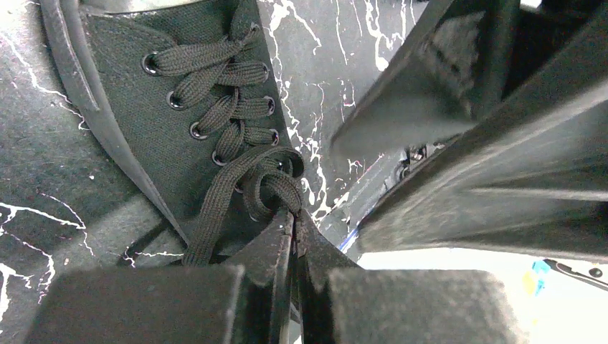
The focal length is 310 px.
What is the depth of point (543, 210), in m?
0.085
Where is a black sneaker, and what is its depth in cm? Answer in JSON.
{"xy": [163, 64], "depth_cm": 11.6}
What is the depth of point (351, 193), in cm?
34.3
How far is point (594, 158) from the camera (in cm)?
7.3
